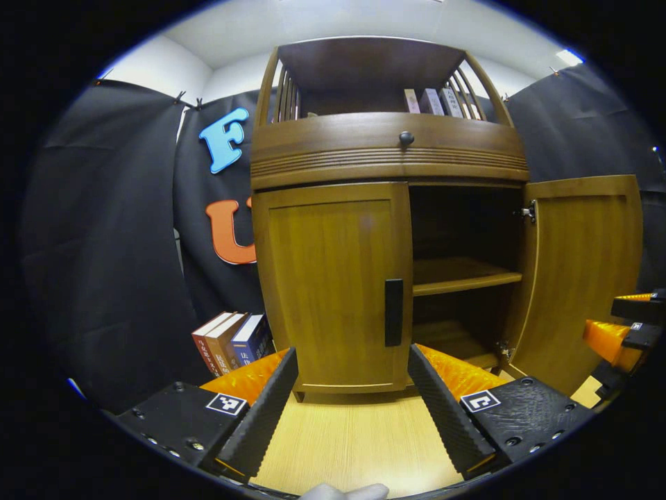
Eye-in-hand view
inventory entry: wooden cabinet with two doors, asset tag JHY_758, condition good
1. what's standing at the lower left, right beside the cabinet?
it's a small group of thick books standing upright.
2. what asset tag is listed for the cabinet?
the asset tag listed is JHY_758.
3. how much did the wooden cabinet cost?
the photo doesn't show a price, so i can't tell what it cost.
4. Guess how far the spot at pixel [272, 263] is from the lens. Use mm. Reply in plain English.
Roughly 366 mm.
5. How far from the camera would you say the spot at pixel [347, 102] is (mm)? Reply in plain English.
About 642 mm.
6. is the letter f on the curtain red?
no, it's blue
7. Could you figure out which of the shelf at [463, 274] and the point at [393, 312] is farther away? Reply in plain English.
The shelf lies farther out.
